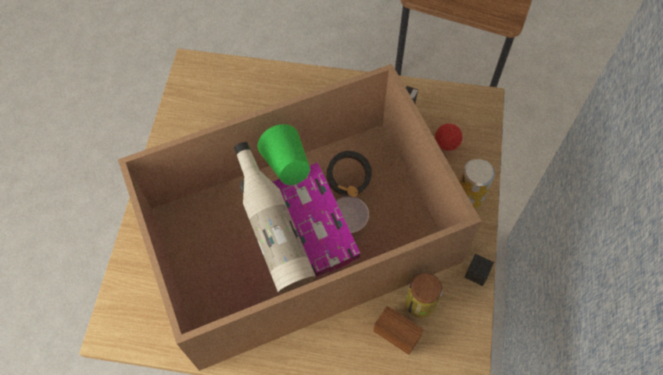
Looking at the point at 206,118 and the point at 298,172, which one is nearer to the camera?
the point at 298,172

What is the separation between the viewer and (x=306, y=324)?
1.413 metres

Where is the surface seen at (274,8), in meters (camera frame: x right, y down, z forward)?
(-0.247, -0.779, 2.981)

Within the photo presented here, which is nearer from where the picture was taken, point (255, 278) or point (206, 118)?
point (255, 278)

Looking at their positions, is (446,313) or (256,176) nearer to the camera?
(256,176)

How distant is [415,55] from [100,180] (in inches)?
53.69

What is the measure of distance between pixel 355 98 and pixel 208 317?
565 millimetres

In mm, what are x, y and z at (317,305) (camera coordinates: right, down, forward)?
(-27, 231, 1332)

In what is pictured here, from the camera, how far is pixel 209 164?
4.873 ft

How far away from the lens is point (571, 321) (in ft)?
5.159

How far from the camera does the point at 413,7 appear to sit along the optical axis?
94.49 inches

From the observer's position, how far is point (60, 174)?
2617 mm

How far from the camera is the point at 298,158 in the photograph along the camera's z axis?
1341mm

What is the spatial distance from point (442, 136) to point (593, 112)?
0.378 meters

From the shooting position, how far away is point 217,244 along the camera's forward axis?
1507 millimetres

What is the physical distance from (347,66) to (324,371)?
1702mm

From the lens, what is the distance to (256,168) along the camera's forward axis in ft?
4.385

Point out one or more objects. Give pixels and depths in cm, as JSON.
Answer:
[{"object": "cup", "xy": [284, 153], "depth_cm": 134.8}, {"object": "can", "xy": [477, 180], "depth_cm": 144.1}]
